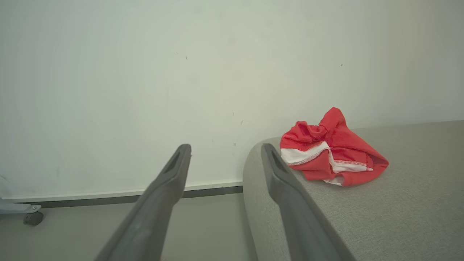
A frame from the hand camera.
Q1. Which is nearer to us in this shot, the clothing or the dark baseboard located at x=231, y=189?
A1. clothing

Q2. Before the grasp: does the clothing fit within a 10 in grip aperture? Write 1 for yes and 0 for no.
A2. 1

